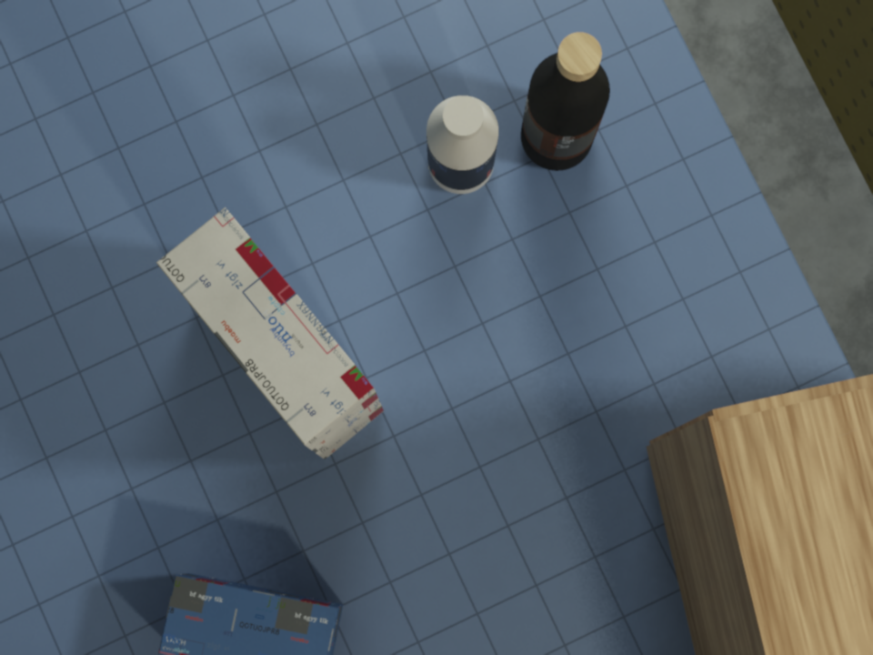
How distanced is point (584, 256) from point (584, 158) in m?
0.08

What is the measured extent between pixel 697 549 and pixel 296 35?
1.764 feet

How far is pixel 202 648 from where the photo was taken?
1252 mm

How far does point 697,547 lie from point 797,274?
0.930 feet

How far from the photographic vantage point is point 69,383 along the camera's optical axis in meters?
1.35

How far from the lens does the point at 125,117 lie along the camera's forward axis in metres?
1.38

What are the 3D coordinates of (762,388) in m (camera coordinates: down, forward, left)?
(0.050, 1.346, -0.263)

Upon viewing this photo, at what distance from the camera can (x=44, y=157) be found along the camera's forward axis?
137.2cm

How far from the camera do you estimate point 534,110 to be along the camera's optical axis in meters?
1.24

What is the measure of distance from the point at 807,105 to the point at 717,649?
106.7 cm

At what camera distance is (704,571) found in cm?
117.9

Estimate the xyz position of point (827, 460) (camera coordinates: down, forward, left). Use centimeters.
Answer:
(8.2, 102.4, -24.0)

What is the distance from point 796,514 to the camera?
3.347 feet

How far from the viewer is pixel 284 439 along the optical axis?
1342 millimetres

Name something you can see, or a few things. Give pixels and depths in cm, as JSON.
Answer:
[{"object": "box", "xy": [245, 620], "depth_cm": 125.5}]

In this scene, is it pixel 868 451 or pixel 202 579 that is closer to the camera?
pixel 868 451

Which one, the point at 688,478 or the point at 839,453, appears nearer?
the point at 839,453

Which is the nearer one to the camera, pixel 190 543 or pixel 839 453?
pixel 839 453
